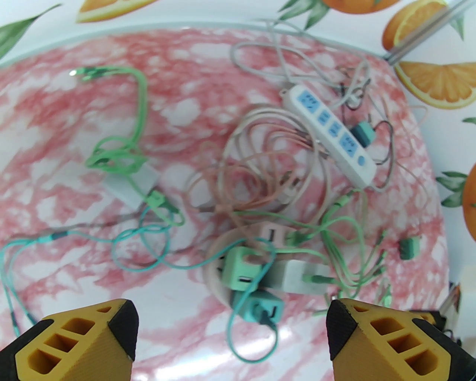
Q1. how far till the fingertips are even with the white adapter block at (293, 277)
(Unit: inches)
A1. 3.7 in.

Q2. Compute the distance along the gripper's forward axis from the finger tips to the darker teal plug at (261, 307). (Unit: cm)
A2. 7.5 cm.

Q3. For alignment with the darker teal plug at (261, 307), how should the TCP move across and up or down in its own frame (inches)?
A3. 1.4 in right, then 4.1 in down.

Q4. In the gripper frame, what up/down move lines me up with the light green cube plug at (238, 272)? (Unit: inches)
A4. 3.1 in down.

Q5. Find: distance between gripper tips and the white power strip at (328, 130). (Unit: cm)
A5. 32.3 cm.

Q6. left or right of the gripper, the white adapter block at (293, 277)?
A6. Right.

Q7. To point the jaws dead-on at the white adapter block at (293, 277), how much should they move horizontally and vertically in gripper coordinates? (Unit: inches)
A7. 2.7 in right, then 3.4 in down.

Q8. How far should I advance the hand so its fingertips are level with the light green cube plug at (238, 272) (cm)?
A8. 9.7 cm.

